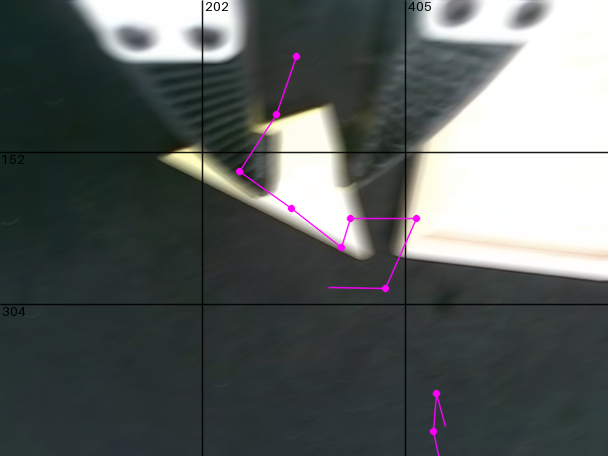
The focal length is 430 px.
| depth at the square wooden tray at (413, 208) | 0.188 m |
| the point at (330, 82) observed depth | 0.174 m |
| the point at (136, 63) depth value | 0.085 m |
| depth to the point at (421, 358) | 0.224 m |
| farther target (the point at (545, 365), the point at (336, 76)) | The point at (545, 365) |
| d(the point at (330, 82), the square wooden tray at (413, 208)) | 0.063 m |
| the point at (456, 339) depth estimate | 0.220 m |
